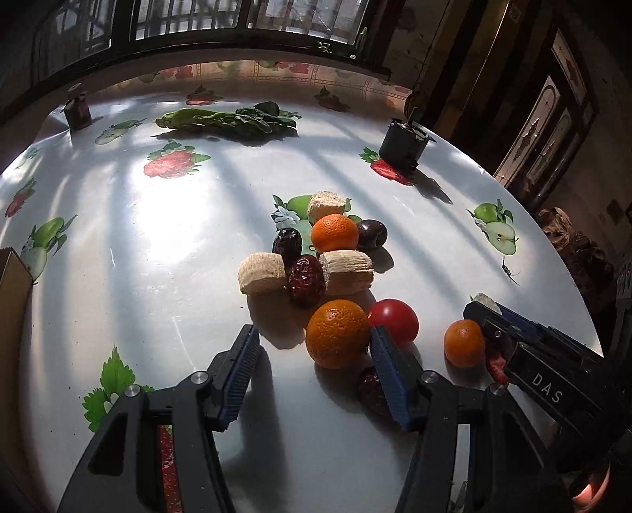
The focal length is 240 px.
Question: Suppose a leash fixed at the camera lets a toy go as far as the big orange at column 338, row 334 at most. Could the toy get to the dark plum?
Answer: no

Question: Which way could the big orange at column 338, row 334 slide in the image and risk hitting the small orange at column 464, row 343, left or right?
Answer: right

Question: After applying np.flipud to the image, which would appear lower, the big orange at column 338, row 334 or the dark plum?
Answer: the dark plum

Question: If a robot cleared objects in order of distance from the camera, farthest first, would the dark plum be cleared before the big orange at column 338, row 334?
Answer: yes

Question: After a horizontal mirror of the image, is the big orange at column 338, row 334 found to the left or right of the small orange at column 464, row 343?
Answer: right

